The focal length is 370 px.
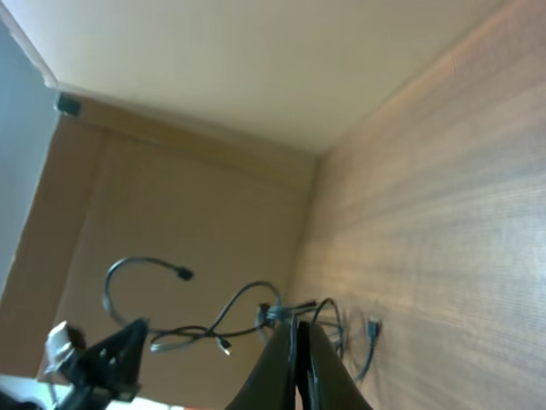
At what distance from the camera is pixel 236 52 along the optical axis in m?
0.691

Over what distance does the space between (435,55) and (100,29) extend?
619mm

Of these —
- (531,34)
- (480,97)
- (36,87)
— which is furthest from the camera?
(36,87)

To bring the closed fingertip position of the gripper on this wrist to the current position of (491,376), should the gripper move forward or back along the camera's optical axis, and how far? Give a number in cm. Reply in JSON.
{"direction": "forward", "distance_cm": 21.3}

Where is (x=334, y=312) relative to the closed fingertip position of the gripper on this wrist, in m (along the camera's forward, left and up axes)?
(0.602, -0.112, -0.170)

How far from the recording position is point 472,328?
345 millimetres

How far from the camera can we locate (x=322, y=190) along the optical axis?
999mm

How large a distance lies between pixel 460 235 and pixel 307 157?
772 mm

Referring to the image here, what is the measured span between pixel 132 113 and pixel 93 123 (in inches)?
4.27

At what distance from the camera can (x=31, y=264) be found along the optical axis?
103.1 cm

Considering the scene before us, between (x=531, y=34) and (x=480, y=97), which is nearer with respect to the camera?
(x=531, y=34)

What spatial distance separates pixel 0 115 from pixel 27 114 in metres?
0.117

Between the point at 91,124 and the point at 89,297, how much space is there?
0.482 m

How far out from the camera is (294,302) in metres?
0.997

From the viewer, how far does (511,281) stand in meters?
0.312

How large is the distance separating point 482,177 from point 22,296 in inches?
44.39

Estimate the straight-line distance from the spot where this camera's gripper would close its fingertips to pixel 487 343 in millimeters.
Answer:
309

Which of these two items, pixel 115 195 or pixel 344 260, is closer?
pixel 344 260

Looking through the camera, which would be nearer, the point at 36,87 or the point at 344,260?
the point at 344,260

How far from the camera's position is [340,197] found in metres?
0.838

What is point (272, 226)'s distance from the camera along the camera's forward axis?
43.32 inches

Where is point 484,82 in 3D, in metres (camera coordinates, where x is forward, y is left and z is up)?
(0.420, -0.253, 0.147)

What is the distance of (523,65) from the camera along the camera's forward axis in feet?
1.186

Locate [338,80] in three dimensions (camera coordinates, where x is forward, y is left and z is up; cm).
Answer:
(68.9, -12.5, 23.6)

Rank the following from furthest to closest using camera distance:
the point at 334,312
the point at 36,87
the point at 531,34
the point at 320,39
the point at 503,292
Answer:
1. the point at 36,87
2. the point at 334,312
3. the point at 320,39
4. the point at 531,34
5. the point at 503,292

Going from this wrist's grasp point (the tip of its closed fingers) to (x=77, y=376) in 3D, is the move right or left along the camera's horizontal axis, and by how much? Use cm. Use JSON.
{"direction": "left", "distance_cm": 24.2}

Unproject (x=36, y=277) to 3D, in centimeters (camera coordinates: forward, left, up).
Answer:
(103.0, 62.8, -19.3)
